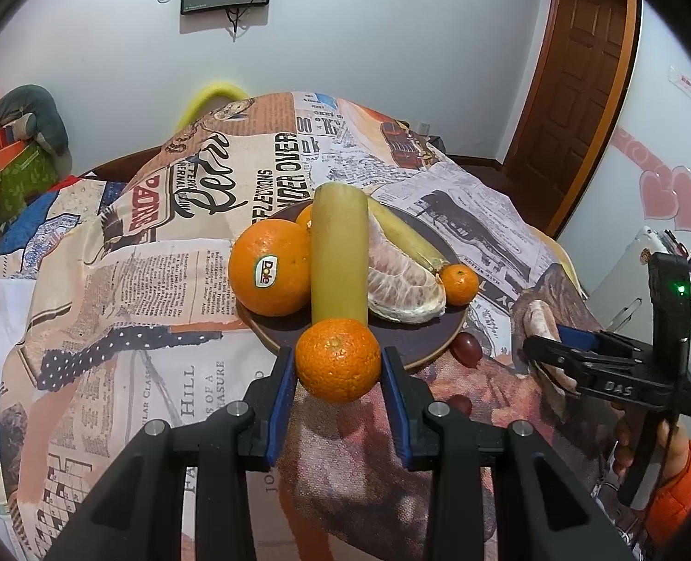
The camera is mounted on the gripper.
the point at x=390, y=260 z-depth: 8 in
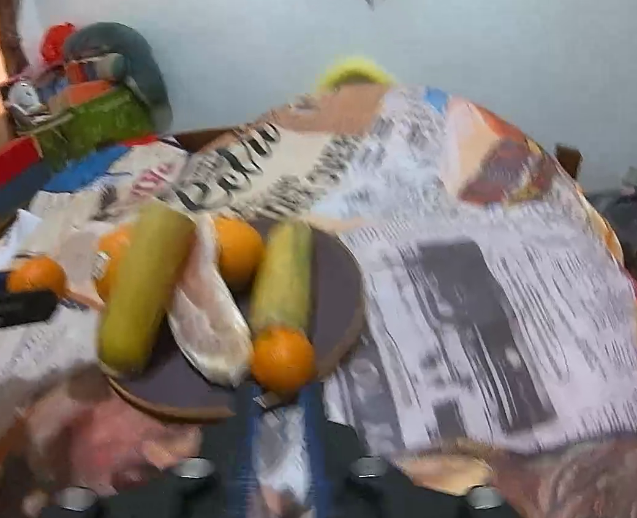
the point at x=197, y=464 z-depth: 3 in
